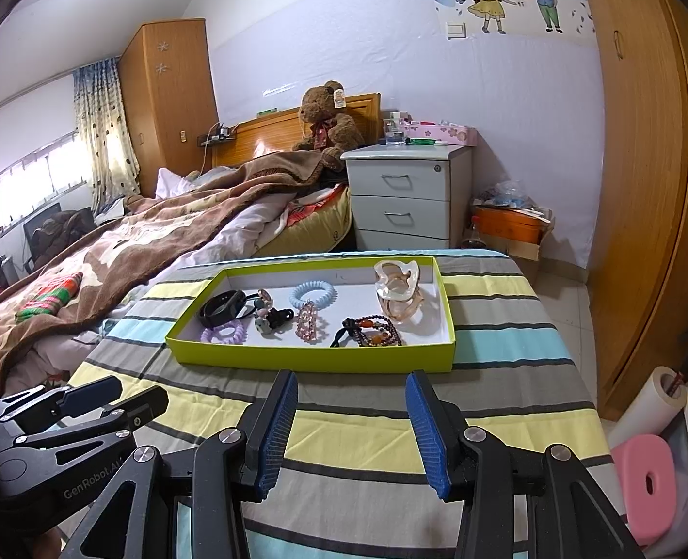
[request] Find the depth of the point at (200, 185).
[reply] 58.3 inches, roughly.
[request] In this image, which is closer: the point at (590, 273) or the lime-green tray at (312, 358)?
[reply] The lime-green tray at (312, 358) is in front.
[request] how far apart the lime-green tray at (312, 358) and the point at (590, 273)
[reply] 55.1 inches or so.
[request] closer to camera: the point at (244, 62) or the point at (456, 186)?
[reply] That would be the point at (456, 186).
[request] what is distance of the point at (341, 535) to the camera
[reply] 5.0 inches.
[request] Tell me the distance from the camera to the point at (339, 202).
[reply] Depth: 45.0 inches.
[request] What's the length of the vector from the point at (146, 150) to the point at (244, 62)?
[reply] Somewhere around 42.1 inches.
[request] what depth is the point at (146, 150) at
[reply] The camera is 75.5 inches from the point at (146, 150).
